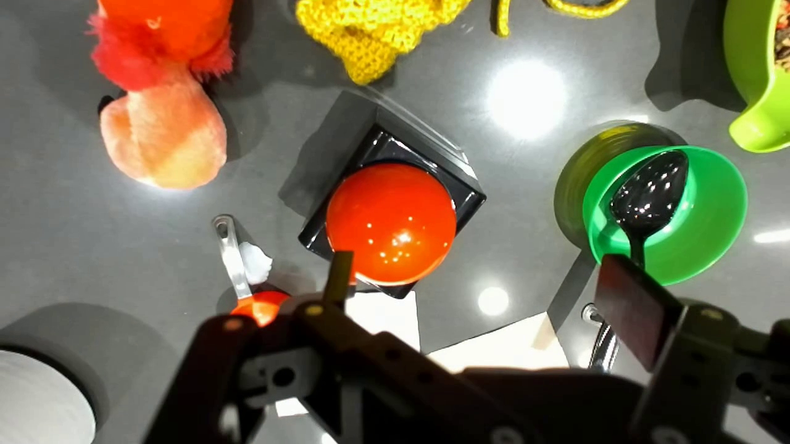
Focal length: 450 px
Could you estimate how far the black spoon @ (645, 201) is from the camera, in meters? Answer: 0.373 m
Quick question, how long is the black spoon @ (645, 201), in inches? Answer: 3.0 in
